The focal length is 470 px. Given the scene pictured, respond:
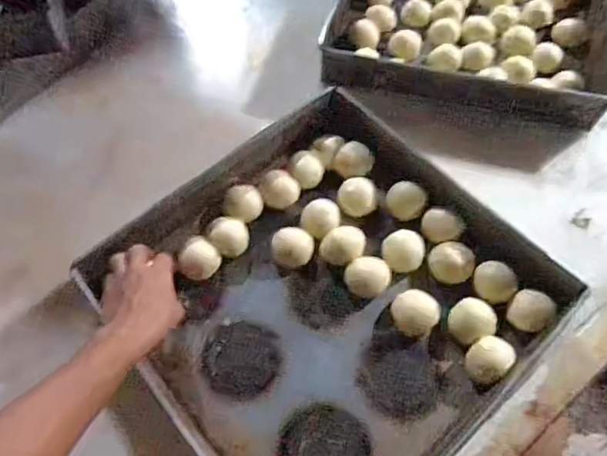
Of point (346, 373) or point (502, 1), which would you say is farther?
point (502, 1)

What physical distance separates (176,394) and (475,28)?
68.8 cm

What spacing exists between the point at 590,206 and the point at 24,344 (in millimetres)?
731

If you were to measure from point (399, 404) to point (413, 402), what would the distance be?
0.050ft

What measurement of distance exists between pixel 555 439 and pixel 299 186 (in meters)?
1.136

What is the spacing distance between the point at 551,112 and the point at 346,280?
0.405 m

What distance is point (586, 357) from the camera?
52.7cm

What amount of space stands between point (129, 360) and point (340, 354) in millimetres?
231

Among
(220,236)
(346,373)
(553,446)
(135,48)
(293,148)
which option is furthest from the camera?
(553,446)

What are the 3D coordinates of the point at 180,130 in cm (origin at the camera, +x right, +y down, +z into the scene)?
(-21.9, -17.4, 83.0)

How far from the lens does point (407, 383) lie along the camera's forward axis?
51.4 centimetres

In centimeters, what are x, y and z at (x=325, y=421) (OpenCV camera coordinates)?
(2.3, 20.7, 49.7)

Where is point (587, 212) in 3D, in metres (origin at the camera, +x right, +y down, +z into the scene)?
(0.372, -0.021, 0.611)

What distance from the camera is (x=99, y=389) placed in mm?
379

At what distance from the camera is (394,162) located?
0.617 metres

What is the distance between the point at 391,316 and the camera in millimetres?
542

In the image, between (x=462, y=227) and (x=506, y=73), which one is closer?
(x=462, y=227)

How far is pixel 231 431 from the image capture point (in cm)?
48.6

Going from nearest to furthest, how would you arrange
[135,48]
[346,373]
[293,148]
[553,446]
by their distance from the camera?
1. [346,373]
2. [293,148]
3. [135,48]
4. [553,446]

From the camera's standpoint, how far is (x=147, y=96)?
0.787 m

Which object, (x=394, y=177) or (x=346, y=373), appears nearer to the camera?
(x=346, y=373)

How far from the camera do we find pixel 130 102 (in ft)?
2.534

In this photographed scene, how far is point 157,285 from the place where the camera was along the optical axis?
1.550 feet
